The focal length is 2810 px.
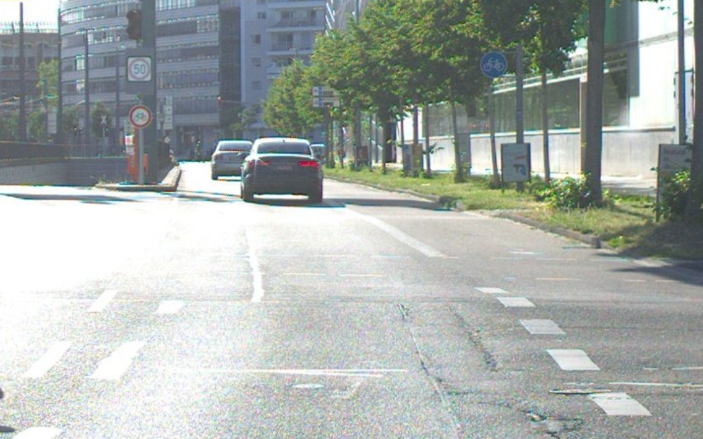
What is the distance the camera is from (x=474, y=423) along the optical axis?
14718 millimetres

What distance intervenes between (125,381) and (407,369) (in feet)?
6.60

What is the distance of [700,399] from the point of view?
1618cm

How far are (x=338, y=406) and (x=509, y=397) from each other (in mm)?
1206

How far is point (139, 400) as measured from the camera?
15.7 meters

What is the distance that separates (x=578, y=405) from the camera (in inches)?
618

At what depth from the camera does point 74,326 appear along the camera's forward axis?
69.6ft

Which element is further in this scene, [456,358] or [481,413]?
[456,358]

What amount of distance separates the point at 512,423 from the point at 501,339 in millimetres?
5761

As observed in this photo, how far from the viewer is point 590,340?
2000 centimetres

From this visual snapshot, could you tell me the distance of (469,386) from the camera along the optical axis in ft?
54.8

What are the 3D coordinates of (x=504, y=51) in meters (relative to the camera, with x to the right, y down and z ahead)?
(3.43, -3.75, 63.05)

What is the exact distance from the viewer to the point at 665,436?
46.2 ft

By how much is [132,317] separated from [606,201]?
25979 millimetres

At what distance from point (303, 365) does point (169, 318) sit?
13.5ft

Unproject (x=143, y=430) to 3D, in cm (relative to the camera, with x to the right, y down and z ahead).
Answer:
(-103, 104, 1401)

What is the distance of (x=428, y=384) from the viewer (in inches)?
666

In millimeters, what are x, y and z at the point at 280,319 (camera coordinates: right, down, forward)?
(-558, 780, 22165)

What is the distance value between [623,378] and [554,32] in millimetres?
40587
